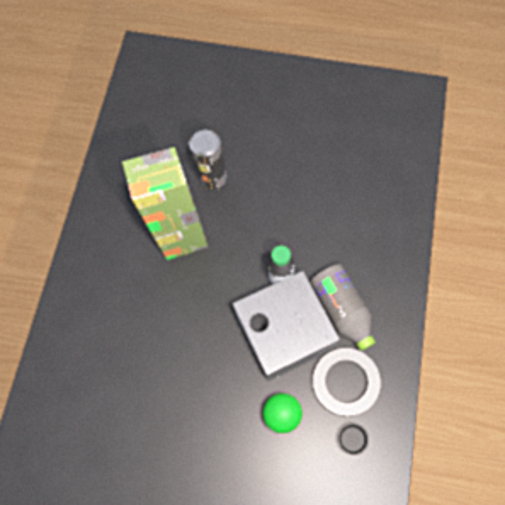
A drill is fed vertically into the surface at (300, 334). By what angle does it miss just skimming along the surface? 89°.
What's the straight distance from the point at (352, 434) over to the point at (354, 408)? 0.046m.
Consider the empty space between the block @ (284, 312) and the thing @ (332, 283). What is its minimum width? 0.011m.
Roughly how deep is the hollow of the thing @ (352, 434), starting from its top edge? 0.010m.
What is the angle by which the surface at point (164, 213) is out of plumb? 0°.
